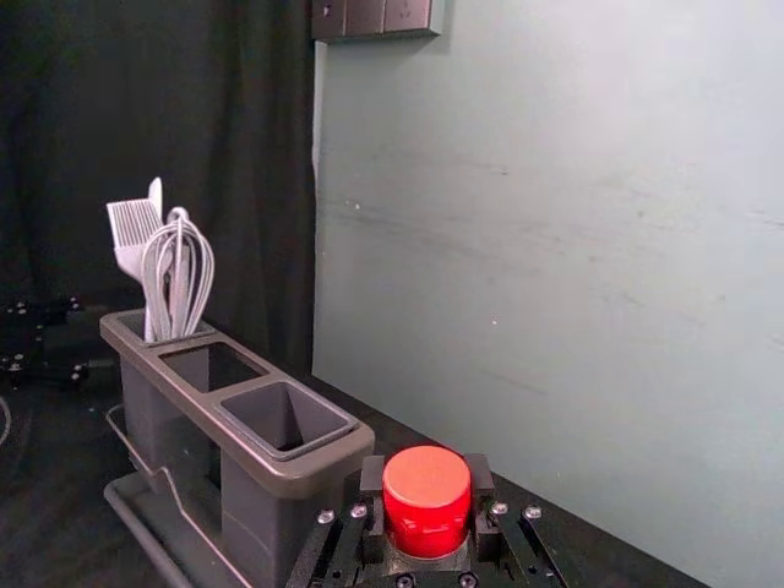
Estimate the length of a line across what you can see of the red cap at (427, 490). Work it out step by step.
True span ≈ 3.0 cm
Opposite edges: (427, 445), (427, 559)
Apparent span = 559 − 445 = 114 px
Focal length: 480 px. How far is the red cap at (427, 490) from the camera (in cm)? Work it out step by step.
Depth = focal length × true span ÷ apparent span = 480 × 3.0 ÷ 114 = 12.6 cm
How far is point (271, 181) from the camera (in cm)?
95.8
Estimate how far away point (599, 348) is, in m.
0.70
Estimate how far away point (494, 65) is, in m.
0.72
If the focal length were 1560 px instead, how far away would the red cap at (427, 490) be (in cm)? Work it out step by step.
Depth = focal length × true span ÷ apparent span = 1560 × 3.0 ÷ 114 = 41.1 cm
